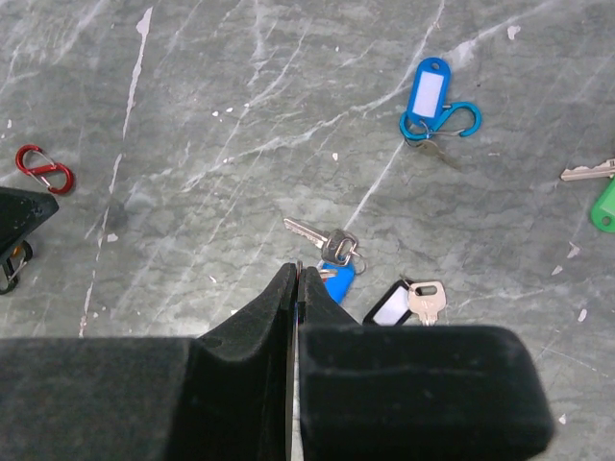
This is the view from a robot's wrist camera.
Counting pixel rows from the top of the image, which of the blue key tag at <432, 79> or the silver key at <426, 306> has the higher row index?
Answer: The silver key.
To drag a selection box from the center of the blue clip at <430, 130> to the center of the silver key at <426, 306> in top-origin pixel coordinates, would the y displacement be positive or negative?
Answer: Positive.
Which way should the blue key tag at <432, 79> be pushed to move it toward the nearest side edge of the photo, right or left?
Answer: Right.
